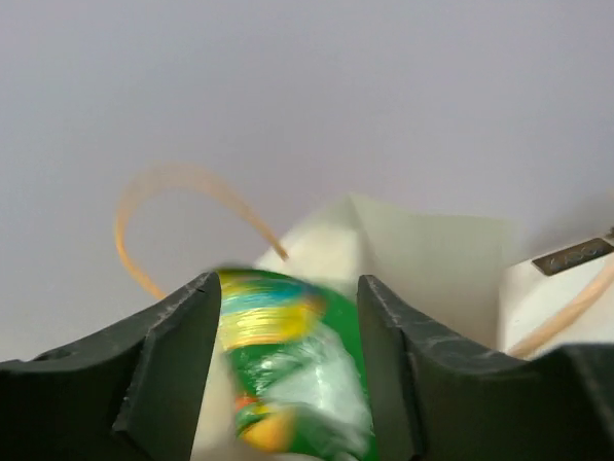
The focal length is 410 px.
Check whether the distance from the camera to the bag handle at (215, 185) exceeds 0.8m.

No

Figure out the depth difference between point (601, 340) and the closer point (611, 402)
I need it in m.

About 0.41m

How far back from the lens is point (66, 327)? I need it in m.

About 0.44m

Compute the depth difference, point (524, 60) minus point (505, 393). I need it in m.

About 0.36m

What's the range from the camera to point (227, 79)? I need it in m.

About 0.34m

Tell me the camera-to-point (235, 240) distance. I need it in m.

About 0.43m

